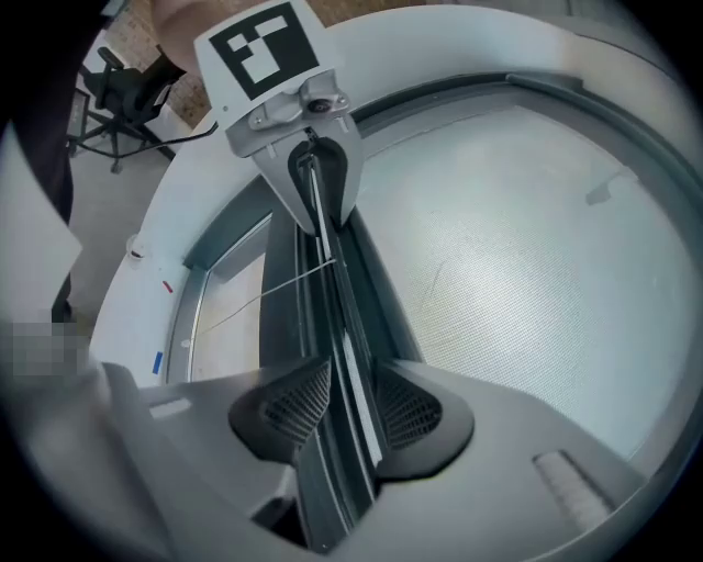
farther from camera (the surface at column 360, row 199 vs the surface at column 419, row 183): surface at column 360, row 199
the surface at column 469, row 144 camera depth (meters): 0.267
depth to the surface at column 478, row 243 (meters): 0.187
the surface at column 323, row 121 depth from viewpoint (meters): 0.114
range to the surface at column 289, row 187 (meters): 0.134
